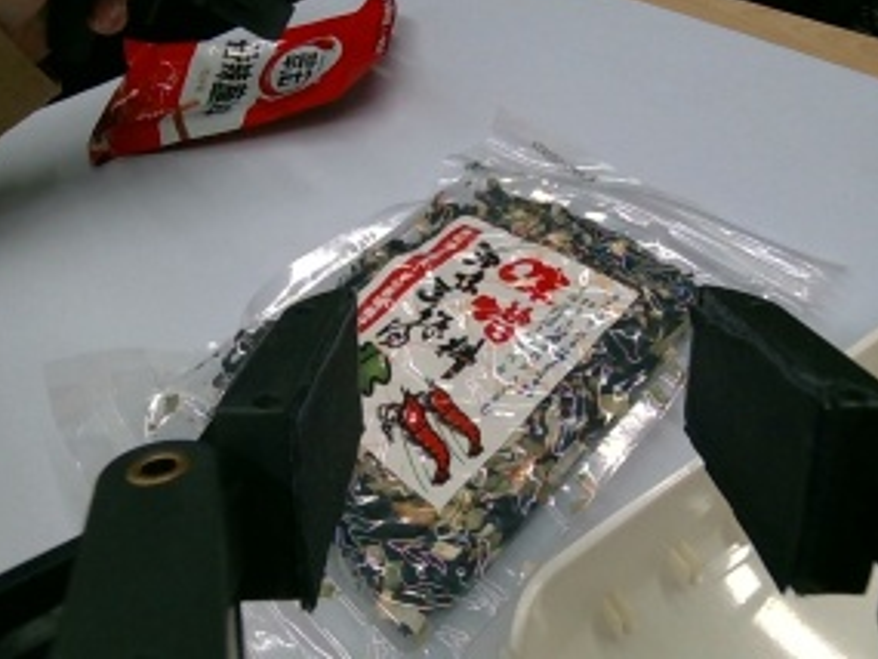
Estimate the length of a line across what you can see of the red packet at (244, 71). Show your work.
Real span ≈ 20.4 cm
Edge pixels: (109, 103), (388, 38)
Span in pixels = √((388 - 109)² + (103 - 38)²) = 286 px
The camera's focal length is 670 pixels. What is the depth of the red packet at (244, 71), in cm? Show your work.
Distance from the camera = focal length × real span / span in pixels = 670 × 20.4 / 286 = 47.8 cm
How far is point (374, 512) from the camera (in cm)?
22.6
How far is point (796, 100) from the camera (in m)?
0.37
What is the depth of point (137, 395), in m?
0.27
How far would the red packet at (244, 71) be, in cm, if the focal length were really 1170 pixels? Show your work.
Distance from the camera = focal length × real span / span in pixels = 1170 × 20.4 / 286 = 83.5 cm
